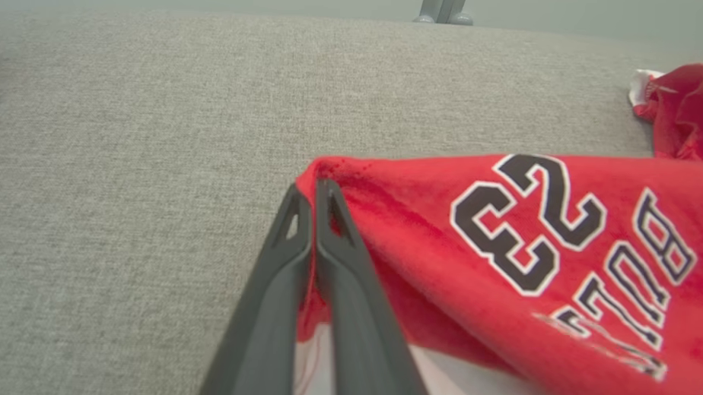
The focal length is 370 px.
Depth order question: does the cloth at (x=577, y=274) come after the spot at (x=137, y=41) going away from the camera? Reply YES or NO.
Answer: NO
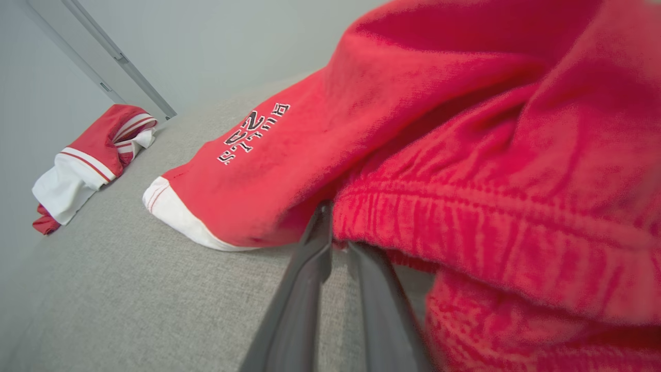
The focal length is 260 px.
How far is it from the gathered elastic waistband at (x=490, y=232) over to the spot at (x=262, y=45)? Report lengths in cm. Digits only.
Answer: 75.9
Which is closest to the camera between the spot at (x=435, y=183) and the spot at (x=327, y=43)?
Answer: spot at (x=435, y=183)
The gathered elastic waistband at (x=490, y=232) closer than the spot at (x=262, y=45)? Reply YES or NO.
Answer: YES
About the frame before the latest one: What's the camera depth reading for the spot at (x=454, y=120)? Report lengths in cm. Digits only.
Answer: 18.9
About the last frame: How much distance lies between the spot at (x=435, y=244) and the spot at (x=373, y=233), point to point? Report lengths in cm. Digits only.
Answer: 1.8
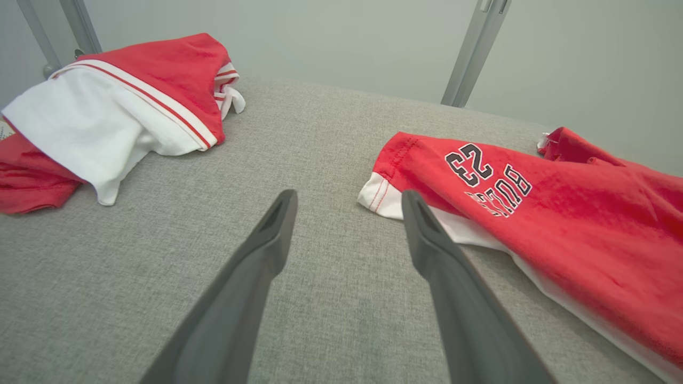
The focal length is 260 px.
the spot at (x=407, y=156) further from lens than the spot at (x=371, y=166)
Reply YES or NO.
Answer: NO
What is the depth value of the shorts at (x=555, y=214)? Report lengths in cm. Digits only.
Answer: 19.0
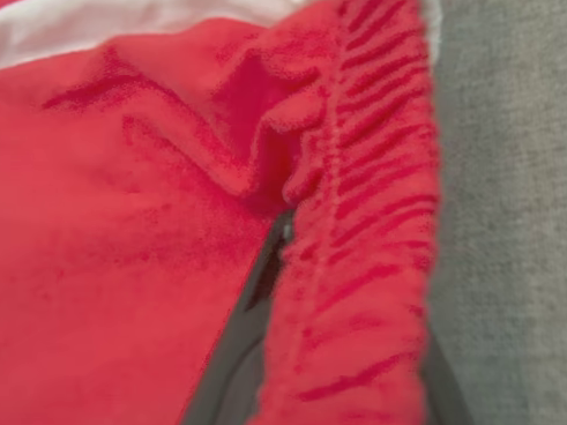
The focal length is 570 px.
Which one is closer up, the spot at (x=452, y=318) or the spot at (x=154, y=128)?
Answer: spot at (x=452, y=318)
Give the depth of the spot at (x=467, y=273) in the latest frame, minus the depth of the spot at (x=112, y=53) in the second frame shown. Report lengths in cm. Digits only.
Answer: -77.7
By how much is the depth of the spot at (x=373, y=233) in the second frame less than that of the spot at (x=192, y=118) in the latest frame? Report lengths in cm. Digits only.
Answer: 3.6
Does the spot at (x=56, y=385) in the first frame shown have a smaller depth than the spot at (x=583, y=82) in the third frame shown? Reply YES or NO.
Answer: YES
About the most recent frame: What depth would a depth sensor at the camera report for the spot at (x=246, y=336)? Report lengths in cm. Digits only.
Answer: 7.5
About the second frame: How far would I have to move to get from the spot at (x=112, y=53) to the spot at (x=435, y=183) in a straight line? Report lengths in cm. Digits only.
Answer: 122.0
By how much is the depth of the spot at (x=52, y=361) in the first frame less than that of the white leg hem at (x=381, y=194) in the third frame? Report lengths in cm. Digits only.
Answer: 9.6
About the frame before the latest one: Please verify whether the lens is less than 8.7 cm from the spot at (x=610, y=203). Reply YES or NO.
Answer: NO
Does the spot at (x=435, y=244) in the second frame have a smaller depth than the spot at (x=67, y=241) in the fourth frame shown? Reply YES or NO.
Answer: YES
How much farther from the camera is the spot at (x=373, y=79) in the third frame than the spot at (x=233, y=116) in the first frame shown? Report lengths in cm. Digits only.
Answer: 49.5
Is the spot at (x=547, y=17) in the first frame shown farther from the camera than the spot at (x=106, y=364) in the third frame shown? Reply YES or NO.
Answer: YES
